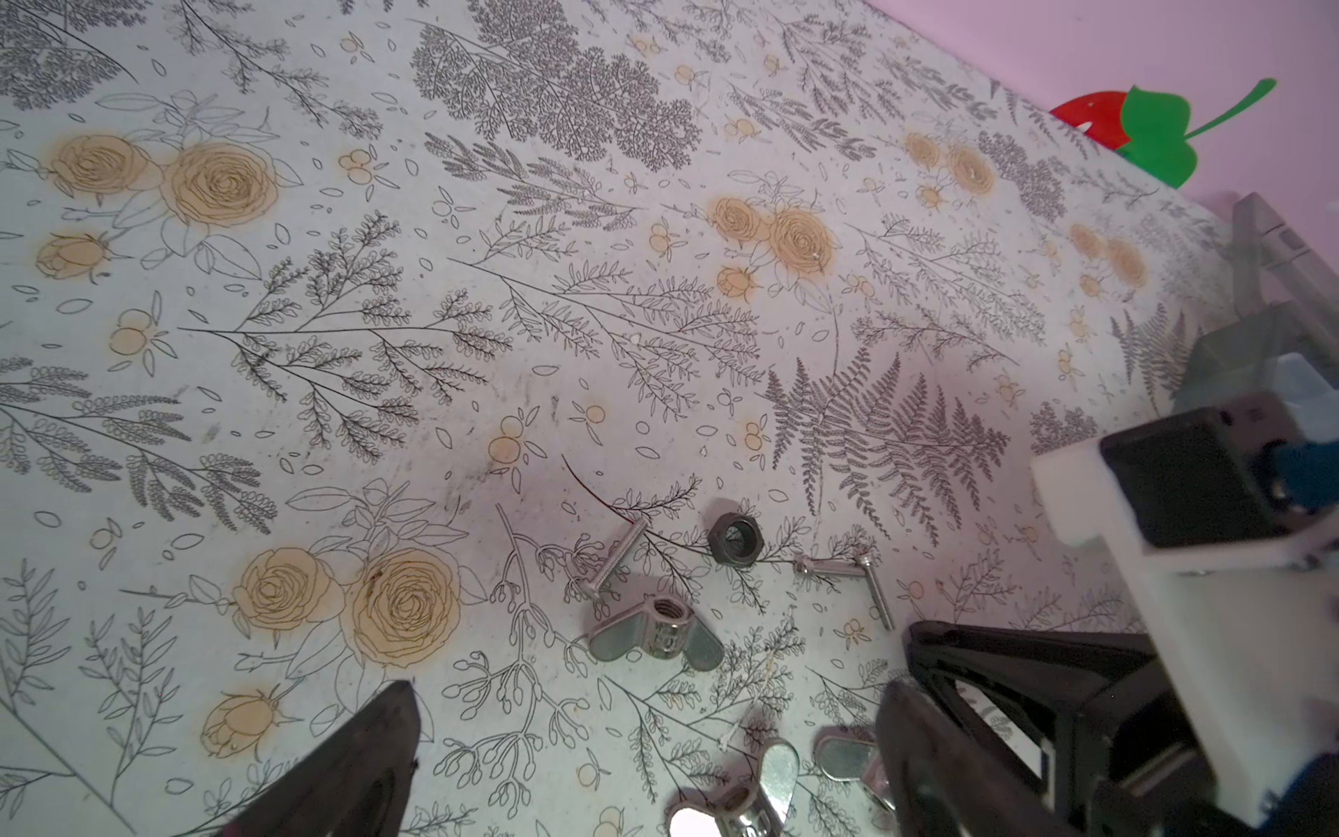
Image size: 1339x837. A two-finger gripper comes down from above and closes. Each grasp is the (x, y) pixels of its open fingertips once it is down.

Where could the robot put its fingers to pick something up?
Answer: [[653, 687], [663, 565]]

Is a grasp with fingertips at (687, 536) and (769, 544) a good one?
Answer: Yes

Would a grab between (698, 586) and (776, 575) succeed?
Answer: No

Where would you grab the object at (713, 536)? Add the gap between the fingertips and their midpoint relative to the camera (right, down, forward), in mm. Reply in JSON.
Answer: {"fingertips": [[718, 491], [741, 596]], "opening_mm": 44, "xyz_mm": [33, 46, 211]}

